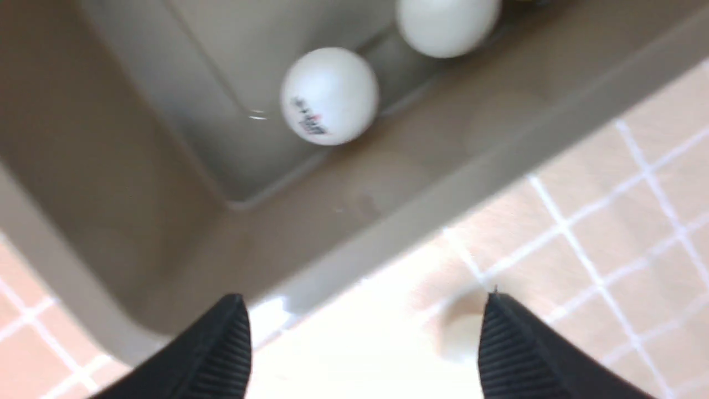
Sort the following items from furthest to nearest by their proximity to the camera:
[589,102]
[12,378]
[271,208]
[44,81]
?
[12,378] > [271,208] > [44,81] > [589,102]

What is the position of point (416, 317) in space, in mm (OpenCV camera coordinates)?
(30, 56, 251)

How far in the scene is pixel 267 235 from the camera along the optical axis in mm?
198

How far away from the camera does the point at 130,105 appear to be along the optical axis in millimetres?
207

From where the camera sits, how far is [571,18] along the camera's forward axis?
20.6 cm

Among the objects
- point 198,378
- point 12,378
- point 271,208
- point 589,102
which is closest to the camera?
point 198,378

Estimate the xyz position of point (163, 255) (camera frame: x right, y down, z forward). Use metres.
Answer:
(-0.069, 0.018, 0.178)

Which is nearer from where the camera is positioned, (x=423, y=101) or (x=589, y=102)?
(x=589, y=102)

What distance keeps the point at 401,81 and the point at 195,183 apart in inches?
4.04

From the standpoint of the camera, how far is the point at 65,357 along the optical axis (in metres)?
0.247

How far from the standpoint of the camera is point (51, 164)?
0.156 metres

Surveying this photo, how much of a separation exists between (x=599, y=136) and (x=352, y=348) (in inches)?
6.20

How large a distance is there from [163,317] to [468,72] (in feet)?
0.521

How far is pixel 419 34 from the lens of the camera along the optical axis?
7.76 inches

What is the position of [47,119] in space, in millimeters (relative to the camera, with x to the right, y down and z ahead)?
(-100, -28, 163)

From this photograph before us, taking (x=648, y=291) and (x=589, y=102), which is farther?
(x=648, y=291)

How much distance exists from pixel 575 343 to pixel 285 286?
175 millimetres

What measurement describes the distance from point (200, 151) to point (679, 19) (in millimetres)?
188

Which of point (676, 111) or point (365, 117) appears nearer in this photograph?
point (365, 117)

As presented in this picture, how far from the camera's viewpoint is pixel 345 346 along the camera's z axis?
0.252m

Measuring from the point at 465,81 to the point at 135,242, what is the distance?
0.481 feet

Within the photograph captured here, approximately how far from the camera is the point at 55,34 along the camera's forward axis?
187mm

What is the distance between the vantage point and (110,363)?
0.248 m
